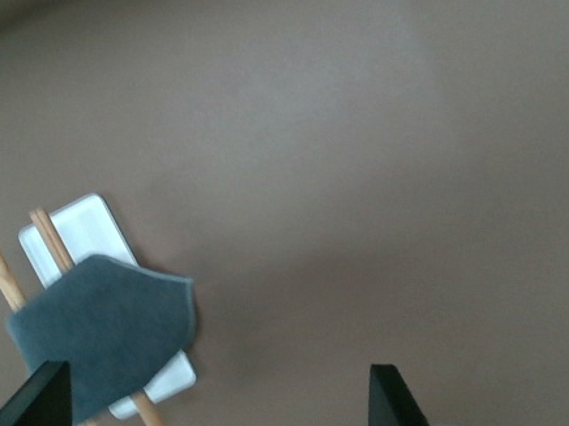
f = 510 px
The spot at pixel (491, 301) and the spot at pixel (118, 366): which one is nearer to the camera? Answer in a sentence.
That would be the spot at pixel (118, 366).
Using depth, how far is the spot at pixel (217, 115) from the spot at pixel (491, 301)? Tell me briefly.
Around 36.4 centimetres.
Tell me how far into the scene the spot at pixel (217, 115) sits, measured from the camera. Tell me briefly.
About 54.6 centimetres from the camera.
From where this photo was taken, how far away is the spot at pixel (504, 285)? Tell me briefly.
57.3 centimetres.
